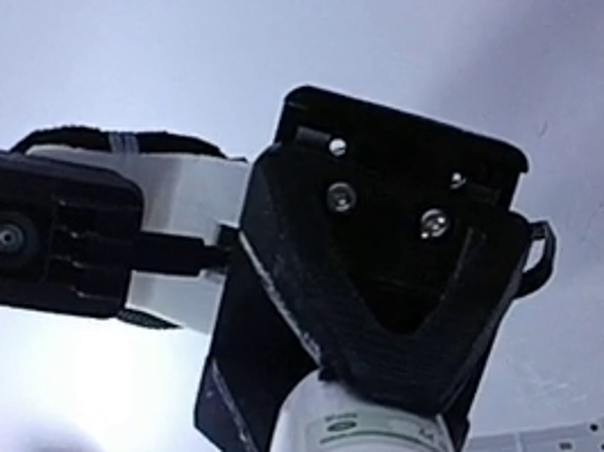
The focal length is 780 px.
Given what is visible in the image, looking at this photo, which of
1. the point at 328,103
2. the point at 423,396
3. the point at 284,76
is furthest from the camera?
the point at 284,76

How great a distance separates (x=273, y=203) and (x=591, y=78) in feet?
1.821

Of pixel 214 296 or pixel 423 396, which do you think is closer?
pixel 423 396

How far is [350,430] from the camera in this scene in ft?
0.352

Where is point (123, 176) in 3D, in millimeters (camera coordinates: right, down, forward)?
(-45, -12, 194)

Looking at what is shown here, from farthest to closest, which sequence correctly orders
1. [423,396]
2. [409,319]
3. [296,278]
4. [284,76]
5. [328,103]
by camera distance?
1. [284,76]
2. [328,103]
3. [409,319]
4. [296,278]
5. [423,396]

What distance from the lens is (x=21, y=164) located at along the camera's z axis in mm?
179

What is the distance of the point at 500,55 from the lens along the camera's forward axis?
639 mm

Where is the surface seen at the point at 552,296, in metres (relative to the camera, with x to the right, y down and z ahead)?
(0.245, 0.070, 0.734)

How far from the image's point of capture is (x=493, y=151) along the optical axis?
0.193m

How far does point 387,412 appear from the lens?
11.3cm

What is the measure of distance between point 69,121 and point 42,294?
548 millimetres

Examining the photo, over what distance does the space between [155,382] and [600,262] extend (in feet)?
1.569

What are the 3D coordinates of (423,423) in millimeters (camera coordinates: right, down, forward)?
(18, 30, 113)

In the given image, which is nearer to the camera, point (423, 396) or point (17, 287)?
point (423, 396)

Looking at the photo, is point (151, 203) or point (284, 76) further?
point (284, 76)

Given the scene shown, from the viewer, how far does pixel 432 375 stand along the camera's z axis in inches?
4.70

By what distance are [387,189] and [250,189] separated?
0.031 metres

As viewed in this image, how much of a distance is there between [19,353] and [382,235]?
0.746m

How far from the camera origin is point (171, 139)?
216mm

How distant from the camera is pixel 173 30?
2.156 ft

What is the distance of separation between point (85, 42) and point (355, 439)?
2.062ft

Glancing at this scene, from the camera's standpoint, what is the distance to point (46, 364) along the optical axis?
0.825m
